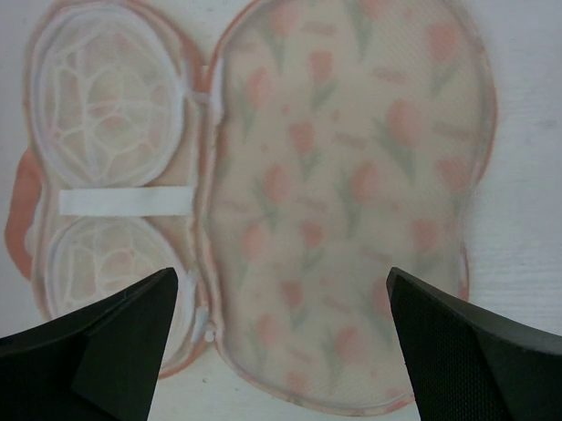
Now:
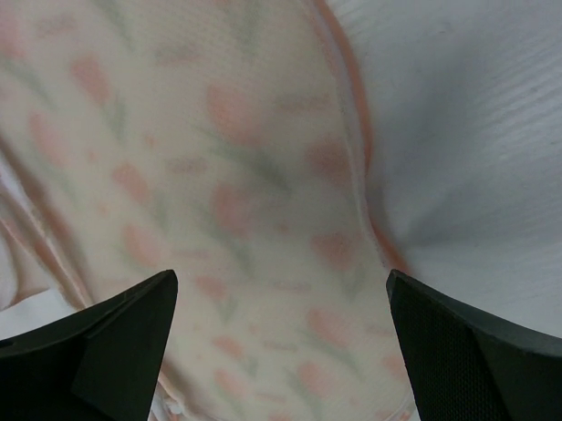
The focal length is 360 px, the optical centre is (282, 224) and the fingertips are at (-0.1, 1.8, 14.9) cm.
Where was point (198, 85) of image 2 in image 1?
[392, 96]
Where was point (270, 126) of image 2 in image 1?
[424, 137]
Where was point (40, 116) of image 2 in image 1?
[266, 72]
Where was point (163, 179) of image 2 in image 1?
[327, 144]
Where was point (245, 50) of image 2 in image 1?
[434, 89]
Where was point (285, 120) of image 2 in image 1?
[435, 137]
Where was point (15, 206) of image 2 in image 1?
[209, 115]
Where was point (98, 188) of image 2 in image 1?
[274, 132]
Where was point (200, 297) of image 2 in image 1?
[297, 240]
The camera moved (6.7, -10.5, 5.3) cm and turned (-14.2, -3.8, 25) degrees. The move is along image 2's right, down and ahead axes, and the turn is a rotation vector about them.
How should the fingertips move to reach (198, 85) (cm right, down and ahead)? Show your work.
Match in image 1: (392, 96)
Lens distortion: small
Corrected for the turn = (392, 96) rotated by (14.2, 3.8, -25) degrees = (339, -67)
Shift in y = -67 − 85 = -152 px
Pixels from centre = -67 − 224 = -291 px
Depth = (focal length × move down − pixels from centre × move ahead) ÷ shift = (360 × (-10.5) − (-291) × 5.3) ÷ (-152) = (-3780 − (-1542.3)) ÷ (-152) = -2237.7 ÷ (-152) = 14.7 cm
Right of the camera = (x − centre x) × depth ÷ focal length = (198 − 282) × 14.7 ÷ 360 = -3.4 cm
Down from the camera = (y − centre y) × depth ÷ focal length = (85 − 224) × 14.7 ÷ 360 = -5.7 cm
Offset = (right, down, depth) − fingertips = (-3.4, -5.7, 14.7) − (-0.1, 1.8, 14.9) = (-3.3, -7.5, -0.2) cm
If I closed now, would that point be between the fingertips? no
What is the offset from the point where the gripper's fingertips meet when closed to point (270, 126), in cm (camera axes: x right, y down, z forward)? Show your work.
Match in image 1: (424, 137)
Lens distortion: small
Corrected for the turn = (424, 137) rotated by (14.2, 3.8, -25) degrees = (392, -35)
Shift in y = -35 − 126 = -161 px
Pixels from centre = -35 − 224 = -259 px
Depth = (focal length × move down − pixels from centre × move ahead) ÷ shift = (360 × (-10.5) − (-259) × 5.3) ÷ (-161) = (-3780 − (-1372.7)) ÷ (-161) = -2407.3 ÷ (-161) = 15.0 cm
Right of the camera = (x − centre x) × depth ÷ focal length = (270 − 282) × 15.0 ÷ 360 = -0.5 cm
Down from the camera = (y − centre y) × depth ÷ focal length = (126 − 224) × 15.0 ÷ 360 = -4.1 cm
Offset = (right, down, depth) − fingertips = (-0.5, -4.1, 15.0) − (-0.1, 1.8, 14.9) = (-0.4, -5.9, 0.1) cm
If I closed now, would that point be between the fingertips? no
